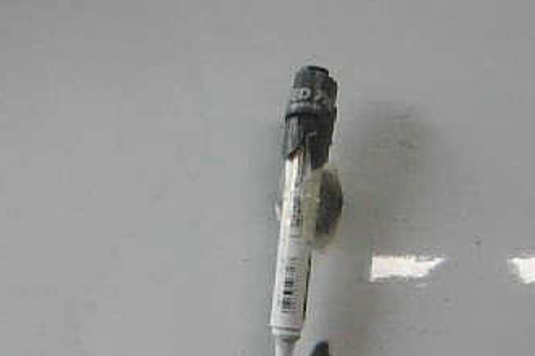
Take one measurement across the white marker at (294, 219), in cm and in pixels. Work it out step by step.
Actual size ≈ 11.9 cm
Endpoints: (274, 353), (317, 68)
Apparent size = sqrt((317 - 274)^2 + (353 - 68)^2) = 288 px
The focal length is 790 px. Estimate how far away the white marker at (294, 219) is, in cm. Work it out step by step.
Depth = focal length * actual size / apparent size = 790 * 11.9 / 288 = 32.6 cm
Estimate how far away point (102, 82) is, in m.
0.36
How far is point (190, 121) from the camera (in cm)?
36.0
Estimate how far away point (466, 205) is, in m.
0.35
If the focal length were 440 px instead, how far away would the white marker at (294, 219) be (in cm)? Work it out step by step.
Depth = focal length * actual size / apparent size = 440 * 11.9 / 288 = 18.2 cm
